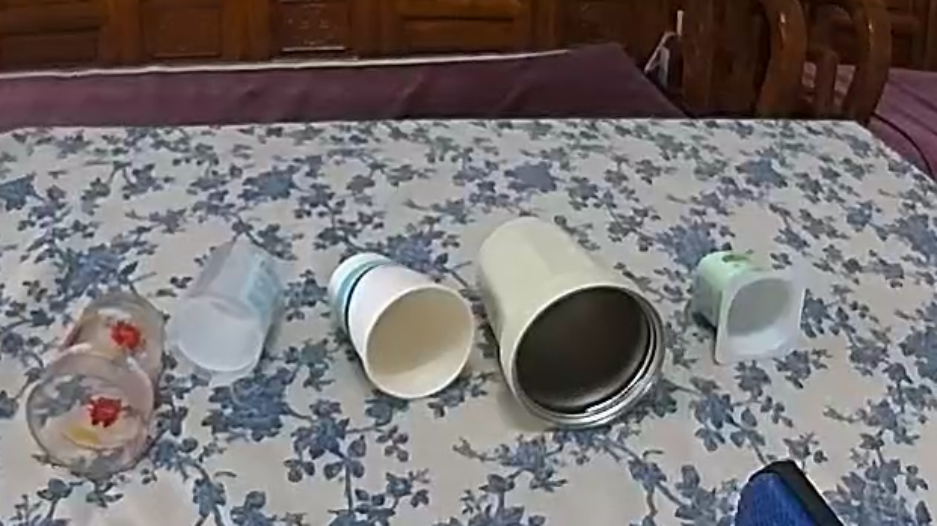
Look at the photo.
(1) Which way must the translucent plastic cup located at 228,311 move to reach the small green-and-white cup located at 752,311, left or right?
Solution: Right.
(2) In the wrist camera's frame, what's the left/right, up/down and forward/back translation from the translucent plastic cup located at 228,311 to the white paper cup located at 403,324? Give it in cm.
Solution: Right 10.3 cm; down 0.6 cm; back 1.5 cm.
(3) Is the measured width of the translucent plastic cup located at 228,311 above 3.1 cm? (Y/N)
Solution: Y.
